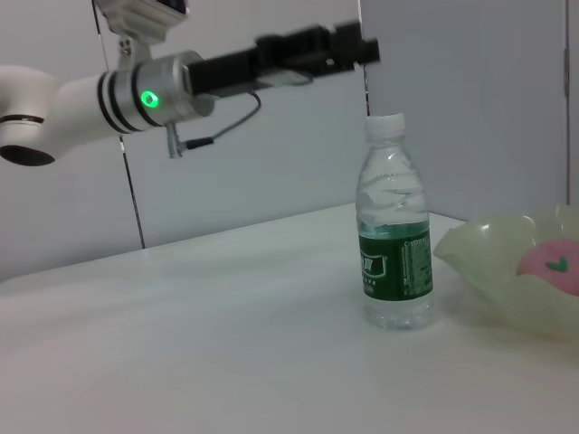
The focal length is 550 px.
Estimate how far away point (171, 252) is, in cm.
77.2
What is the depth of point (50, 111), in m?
0.52
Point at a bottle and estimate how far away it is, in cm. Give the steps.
Pixel: (391, 201)
Endpoints: (385, 117), (401, 329)
Size in pixels = sqrt((401 - 385)^2 + (329 - 117)^2) = 213 px
True size: about 17.5 cm
Depth = focal length * true size / size in pixels = 550 * 17.5 / 213 = 45.2 cm
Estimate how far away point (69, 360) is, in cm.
48.0
